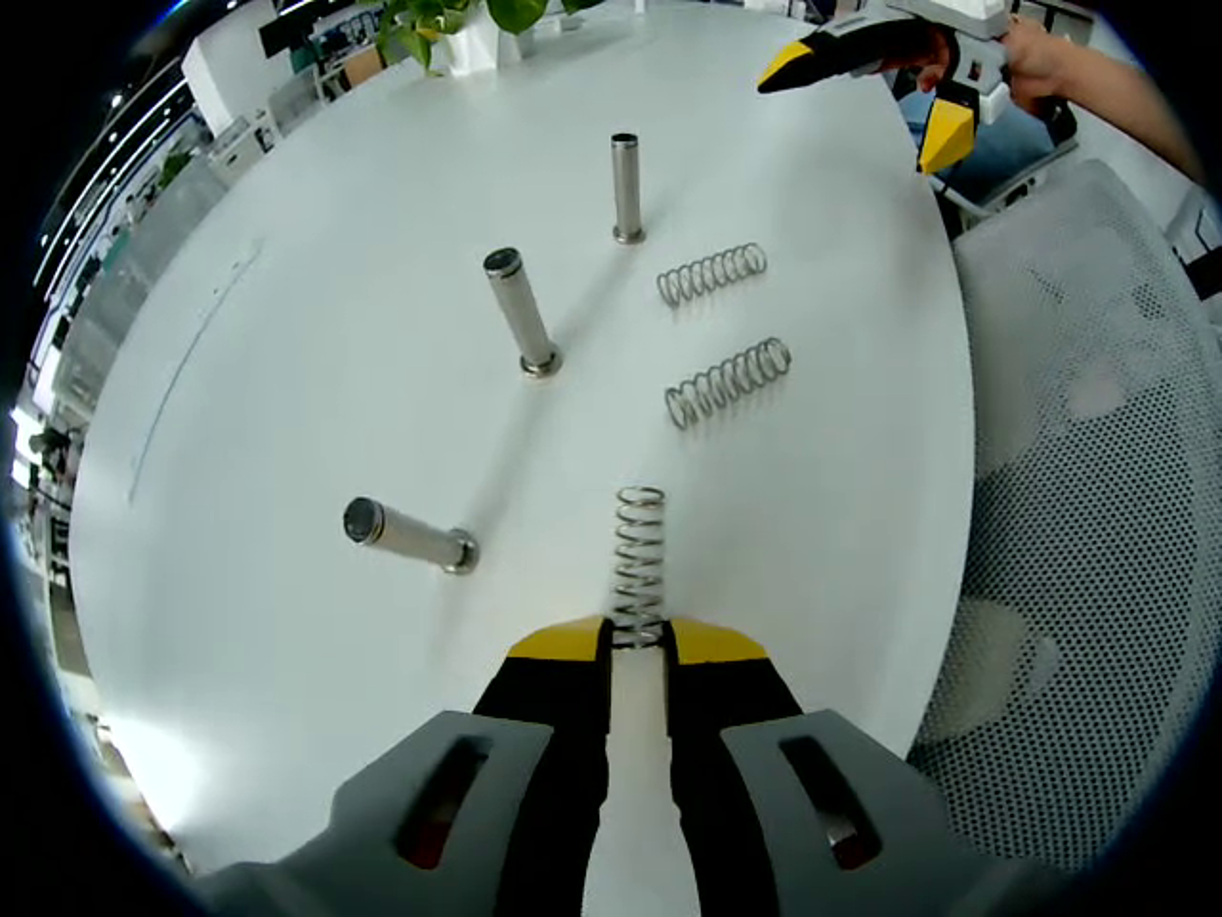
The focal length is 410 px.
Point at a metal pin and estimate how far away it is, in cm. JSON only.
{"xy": [625, 163], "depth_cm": 14.2}
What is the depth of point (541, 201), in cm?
20.3
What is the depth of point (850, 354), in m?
0.160
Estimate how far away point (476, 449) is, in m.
0.148
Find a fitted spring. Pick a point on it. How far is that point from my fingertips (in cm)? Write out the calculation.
Where the fingertips would meet: pixel (640, 638), depth ≈ 11.6 cm
Fitted spring: pixel (638, 533), depth ≈ 13.5 cm
Forward = object depth - fingertip depth = 13.5 - 11.6 = 1.9 cm
Right of the fingertips ≈ 0.0 cm
Down from the fingertips ≈ -3.0 cm
Straight-line distance = √(forward² + right² + down²) = √(1.9² + 0.0² + (-3.0)²) = 3.6 cm
